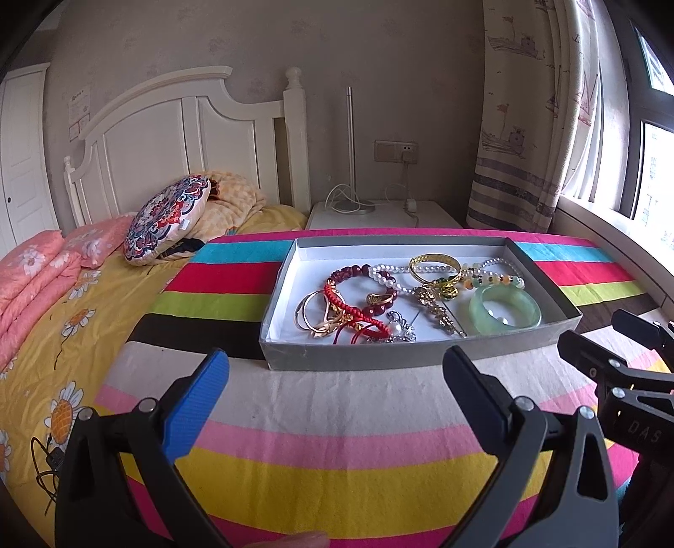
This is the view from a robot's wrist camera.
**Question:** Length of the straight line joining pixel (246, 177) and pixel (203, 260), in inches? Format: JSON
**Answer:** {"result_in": 28.8}

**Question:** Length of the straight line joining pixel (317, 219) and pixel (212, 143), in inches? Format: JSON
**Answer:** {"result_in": 22.0}

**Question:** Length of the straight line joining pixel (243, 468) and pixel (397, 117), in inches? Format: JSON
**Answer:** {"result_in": 42.5}

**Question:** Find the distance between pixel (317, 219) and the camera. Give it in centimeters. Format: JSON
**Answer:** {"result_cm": 85.3}

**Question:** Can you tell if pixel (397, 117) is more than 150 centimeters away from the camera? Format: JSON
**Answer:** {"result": false}

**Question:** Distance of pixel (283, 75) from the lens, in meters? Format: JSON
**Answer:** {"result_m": 0.762}

